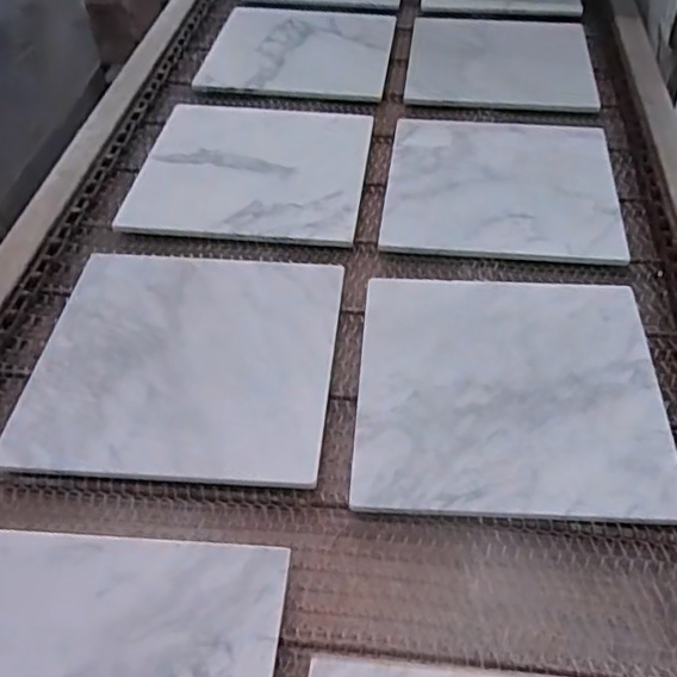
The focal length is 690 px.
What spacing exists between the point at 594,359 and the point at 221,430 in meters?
0.39

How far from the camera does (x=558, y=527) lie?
591 mm

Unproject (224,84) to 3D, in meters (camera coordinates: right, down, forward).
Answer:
(-0.178, -0.401, 1.141)

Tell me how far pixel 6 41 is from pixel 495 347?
1619mm

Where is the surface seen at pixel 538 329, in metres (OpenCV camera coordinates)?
(0.214, -0.009, 0.733)

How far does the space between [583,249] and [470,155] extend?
0.23m

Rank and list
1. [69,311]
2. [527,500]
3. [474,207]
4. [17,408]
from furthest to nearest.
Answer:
[474,207] > [69,311] > [17,408] > [527,500]

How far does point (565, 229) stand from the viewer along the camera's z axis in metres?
0.85

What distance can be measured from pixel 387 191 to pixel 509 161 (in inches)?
6.98

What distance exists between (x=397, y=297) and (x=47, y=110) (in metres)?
1.57

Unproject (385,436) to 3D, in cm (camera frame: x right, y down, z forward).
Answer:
(4.5, 9.3, 64.6)

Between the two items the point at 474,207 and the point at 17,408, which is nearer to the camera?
the point at 17,408

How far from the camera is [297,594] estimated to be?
0.56m

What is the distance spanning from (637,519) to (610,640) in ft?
0.36

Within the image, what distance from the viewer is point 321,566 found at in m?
0.58

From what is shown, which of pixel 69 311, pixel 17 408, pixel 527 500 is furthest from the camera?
pixel 69 311

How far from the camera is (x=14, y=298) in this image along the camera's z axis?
31.96 inches

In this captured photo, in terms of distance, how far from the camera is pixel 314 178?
0.95m

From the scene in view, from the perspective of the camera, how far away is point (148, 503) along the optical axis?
2.051 feet

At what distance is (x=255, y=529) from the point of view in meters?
0.61

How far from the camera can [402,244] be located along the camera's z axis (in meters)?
0.86

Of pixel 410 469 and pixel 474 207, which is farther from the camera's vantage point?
pixel 474 207

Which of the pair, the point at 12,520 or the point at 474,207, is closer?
the point at 12,520
